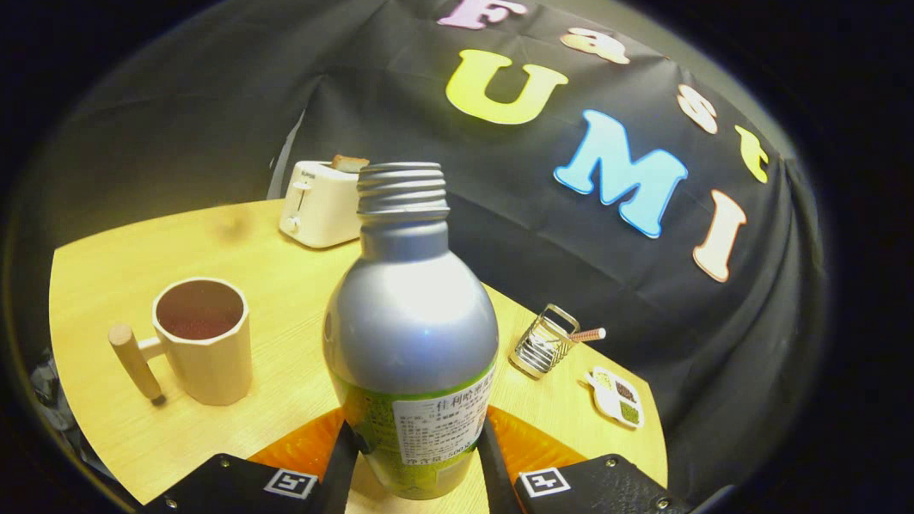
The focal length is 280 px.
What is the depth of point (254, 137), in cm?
69.3
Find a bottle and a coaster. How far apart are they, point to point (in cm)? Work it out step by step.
Bottle: at (408, 321), depth ~ 7.3 cm
Coaster: at (615, 392), depth ~ 39.3 cm
Offset in the image plane ~ 41.2 cm
Depth offset = 39.3 - 7.3 = 32.0 cm
Total distance = sqrt(offset in the image plane**2 + depth offset**2) = sqrt(41.2**2 + 32.0**2) = 52.2 cm
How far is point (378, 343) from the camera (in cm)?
7.3
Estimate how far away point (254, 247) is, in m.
0.45
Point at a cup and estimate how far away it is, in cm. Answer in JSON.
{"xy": [199, 309], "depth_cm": 20.1}
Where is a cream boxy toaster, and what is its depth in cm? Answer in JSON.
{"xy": [321, 223], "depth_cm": 46.2}
